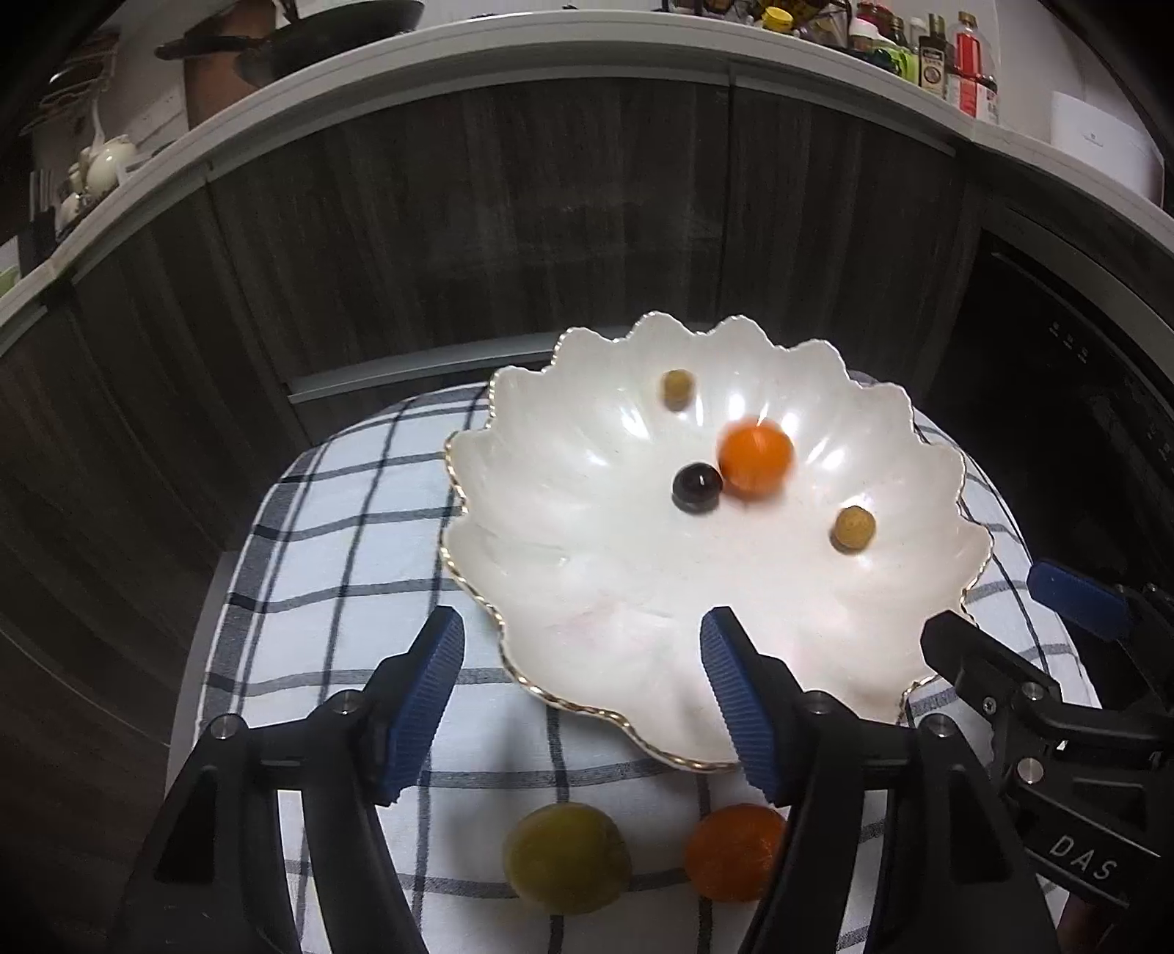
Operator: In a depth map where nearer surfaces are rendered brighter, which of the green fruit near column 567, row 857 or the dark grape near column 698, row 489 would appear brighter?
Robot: The green fruit.
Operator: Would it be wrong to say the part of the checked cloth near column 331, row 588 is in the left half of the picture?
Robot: No.
